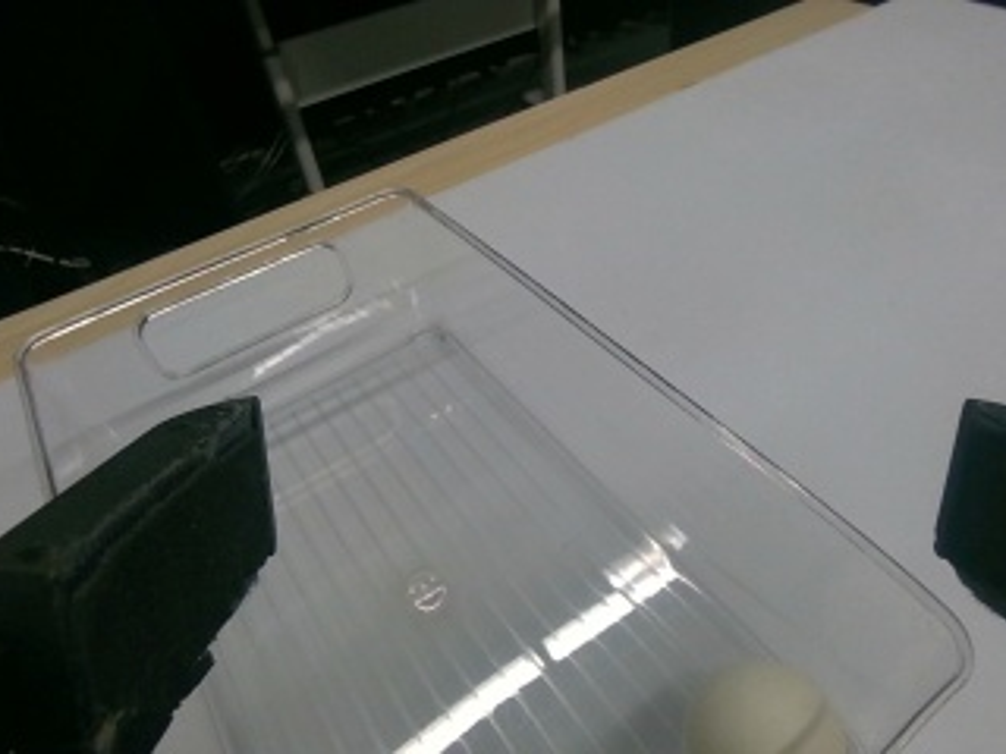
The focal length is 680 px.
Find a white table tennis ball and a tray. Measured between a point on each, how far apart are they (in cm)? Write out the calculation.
White table tennis ball: at (759, 714), depth ≈ 16.6 cm
Tray: at (554, 554), depth ≈ 24.7 cm
Offset in the image plane ≈ 5.2 cm
Depth offset = 24.7 - 16.6 = 8.1 cm
Straight-line distance = sqrt(offset in the image plane^2 + depth offset^2) = sqrt(5.2^2 + 8.1^2) = 9.6 cm
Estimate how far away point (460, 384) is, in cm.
31.1
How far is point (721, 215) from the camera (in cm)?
39.0
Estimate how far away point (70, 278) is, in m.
1.39
